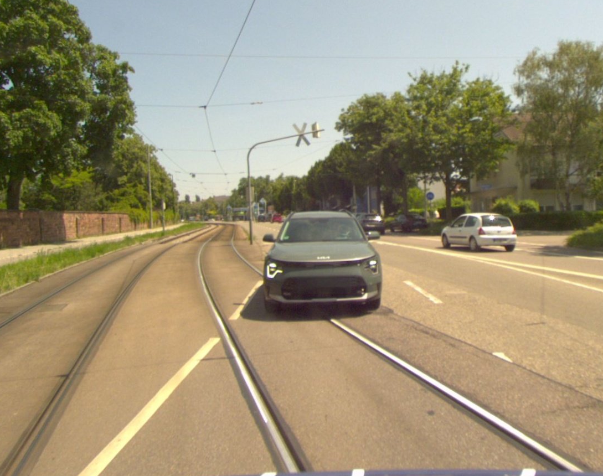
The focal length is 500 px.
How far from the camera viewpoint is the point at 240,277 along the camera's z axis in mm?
13870

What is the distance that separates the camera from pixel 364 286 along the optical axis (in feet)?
26.2

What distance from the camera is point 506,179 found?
41.4 meters

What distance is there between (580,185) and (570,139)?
855cm

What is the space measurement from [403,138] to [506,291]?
85.1 ft

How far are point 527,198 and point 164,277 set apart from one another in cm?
3323

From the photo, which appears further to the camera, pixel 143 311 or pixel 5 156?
pixel 5 156

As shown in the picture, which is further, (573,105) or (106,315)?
(573,105)

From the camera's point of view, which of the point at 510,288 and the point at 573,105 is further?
the point at 573,105

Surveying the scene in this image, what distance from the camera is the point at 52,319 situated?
30.0 ft

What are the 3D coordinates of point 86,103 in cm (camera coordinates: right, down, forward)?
(-1133, -730, 2854)

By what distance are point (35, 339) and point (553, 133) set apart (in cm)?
3442

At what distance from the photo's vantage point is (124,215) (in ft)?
180

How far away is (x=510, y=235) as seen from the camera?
1612cm

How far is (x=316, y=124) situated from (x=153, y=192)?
5214 cm

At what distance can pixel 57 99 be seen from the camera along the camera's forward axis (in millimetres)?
28897

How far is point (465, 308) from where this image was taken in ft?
27.4

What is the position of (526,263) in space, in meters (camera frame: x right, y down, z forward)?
(6.84, 0.77, 14.46)

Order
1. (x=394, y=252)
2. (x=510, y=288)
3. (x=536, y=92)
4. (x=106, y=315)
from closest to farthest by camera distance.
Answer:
(x=106, y=315), (x=510, y=288), (x=394, y=252), (x=536, y=92)

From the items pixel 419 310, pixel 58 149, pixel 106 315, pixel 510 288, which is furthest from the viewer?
pixel 58 149

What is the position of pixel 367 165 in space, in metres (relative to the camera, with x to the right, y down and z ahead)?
(7.97, -8.40, 57.06)

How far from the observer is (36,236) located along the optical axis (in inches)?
1244

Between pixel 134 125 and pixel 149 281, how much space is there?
79.8 ft
